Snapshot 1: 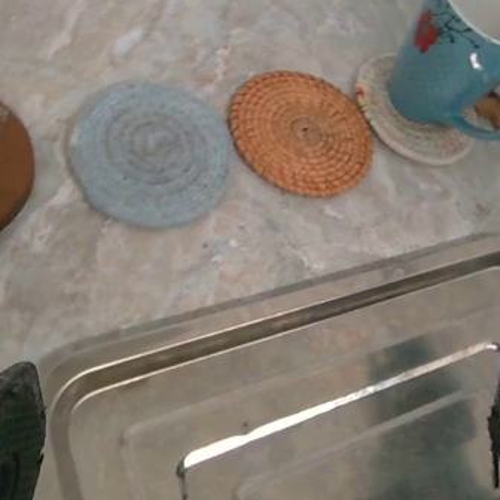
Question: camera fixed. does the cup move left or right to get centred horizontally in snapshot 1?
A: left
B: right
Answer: A

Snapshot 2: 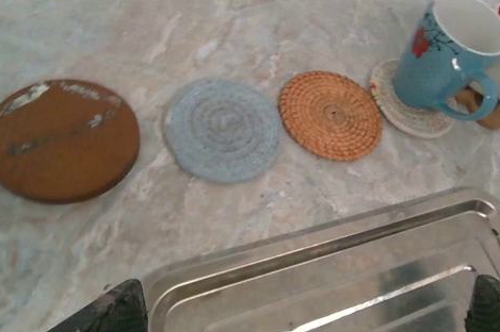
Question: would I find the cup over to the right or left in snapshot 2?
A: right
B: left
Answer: A

